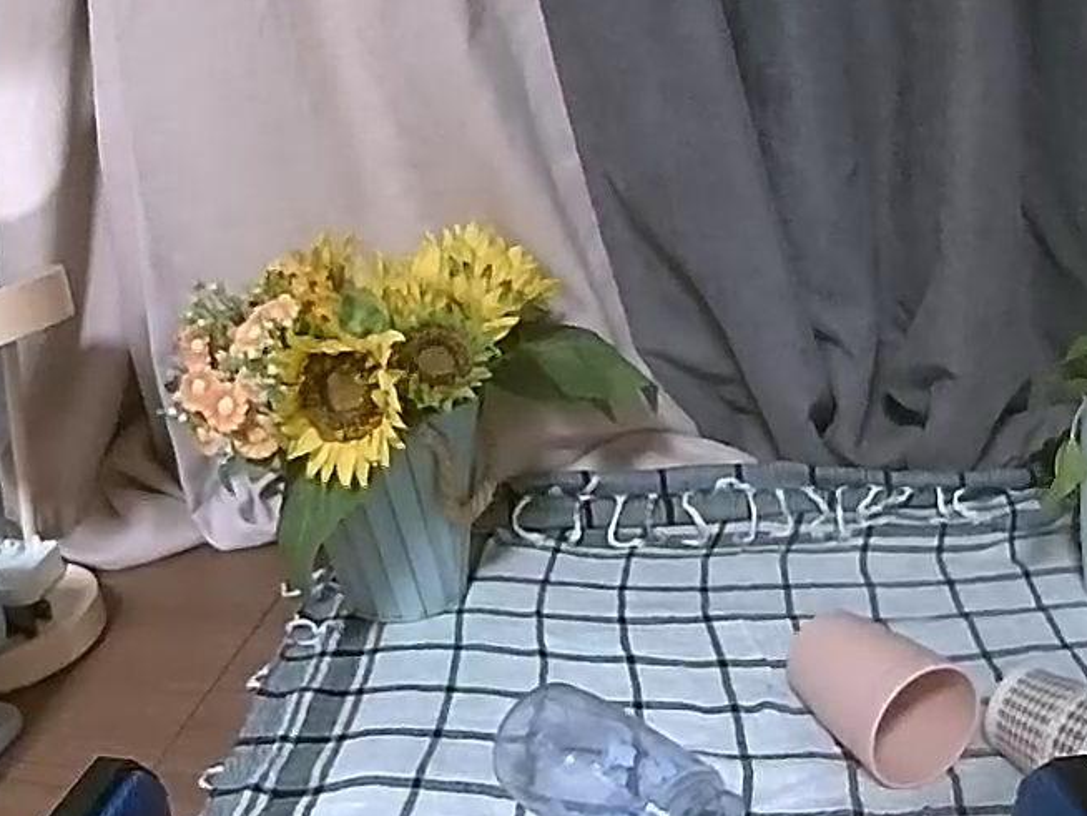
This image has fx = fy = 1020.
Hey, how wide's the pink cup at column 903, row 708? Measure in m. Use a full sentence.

For the pink cup at column 903, row 708, the width is 0.068 m.

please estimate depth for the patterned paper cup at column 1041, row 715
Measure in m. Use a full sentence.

The image puts the patterned paper cup at column 1041, row 715 at a depth of 0.500 m.

